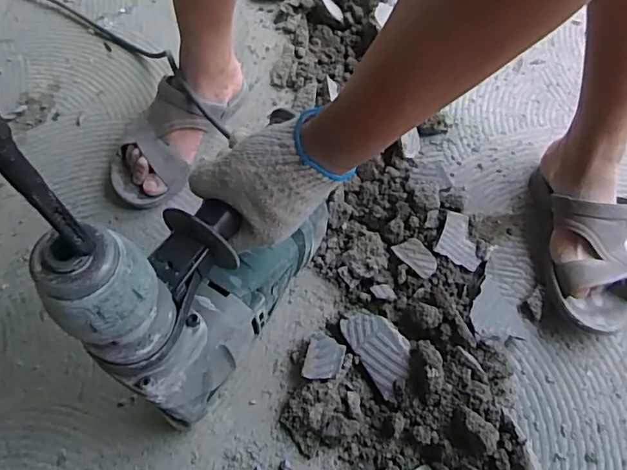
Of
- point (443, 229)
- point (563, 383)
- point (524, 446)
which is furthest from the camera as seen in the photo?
point (443, 229)

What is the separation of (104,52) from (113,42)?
22 millimetres

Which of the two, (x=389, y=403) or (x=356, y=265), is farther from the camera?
(x=356, y=265)

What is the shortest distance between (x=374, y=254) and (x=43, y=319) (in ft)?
1.343

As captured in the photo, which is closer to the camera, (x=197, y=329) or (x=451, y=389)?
(x=197, y=329)

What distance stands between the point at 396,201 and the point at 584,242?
23.3 centimetres

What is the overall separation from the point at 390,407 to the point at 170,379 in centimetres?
29.3

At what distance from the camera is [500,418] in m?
0.555

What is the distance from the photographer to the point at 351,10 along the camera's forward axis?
34.28 inches

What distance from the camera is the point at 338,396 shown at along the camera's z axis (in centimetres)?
57.3

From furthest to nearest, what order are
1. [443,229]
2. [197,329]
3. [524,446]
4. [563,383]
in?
1. [443,229]
2. [563,383]
3. [524,446]
4. [197,329]

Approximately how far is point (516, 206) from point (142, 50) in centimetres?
61.6

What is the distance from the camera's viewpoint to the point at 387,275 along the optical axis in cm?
65.0

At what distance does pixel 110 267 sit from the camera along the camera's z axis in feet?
0.851

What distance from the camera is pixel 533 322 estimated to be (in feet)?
2.057

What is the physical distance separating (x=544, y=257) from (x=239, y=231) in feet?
1.444

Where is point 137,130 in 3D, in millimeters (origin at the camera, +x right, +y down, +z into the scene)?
(-239, -142, 699)

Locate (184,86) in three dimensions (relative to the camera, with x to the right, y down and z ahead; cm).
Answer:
(-16.8, -19.3, 67.0)

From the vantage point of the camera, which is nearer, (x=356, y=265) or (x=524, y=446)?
(x=524, y=446)

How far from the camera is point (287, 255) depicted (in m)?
0.473

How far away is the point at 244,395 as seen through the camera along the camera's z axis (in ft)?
1.910

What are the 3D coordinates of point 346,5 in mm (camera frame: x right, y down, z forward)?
(56, -390, 876)

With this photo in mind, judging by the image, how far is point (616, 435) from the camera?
0.566 meters
